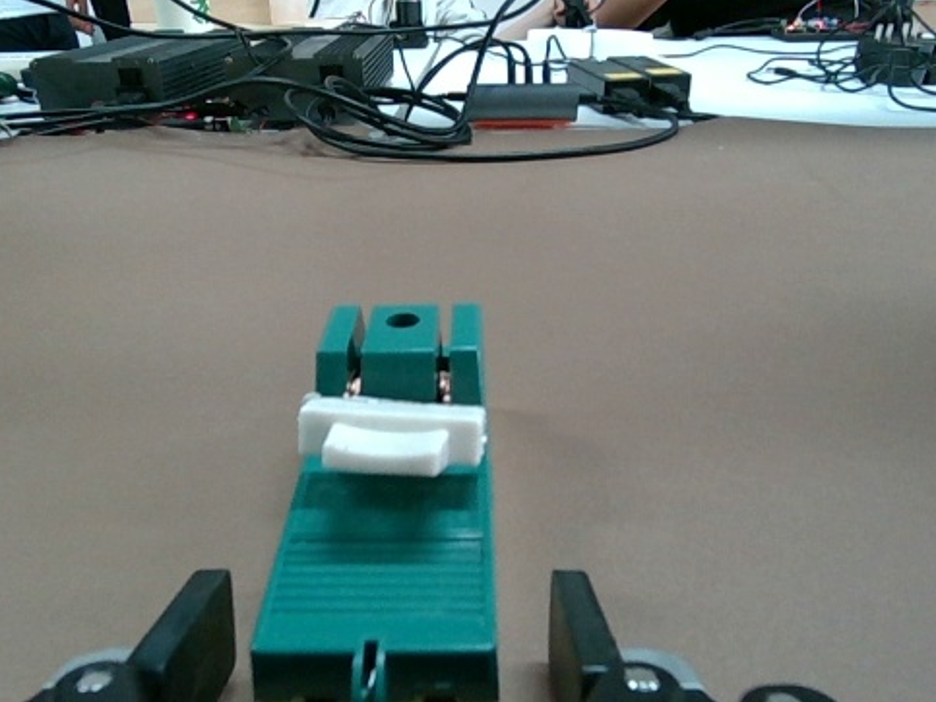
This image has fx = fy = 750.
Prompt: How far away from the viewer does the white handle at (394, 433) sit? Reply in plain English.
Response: In camera coordinates, the white handle at (394, 433) has a depth of 150 mm.

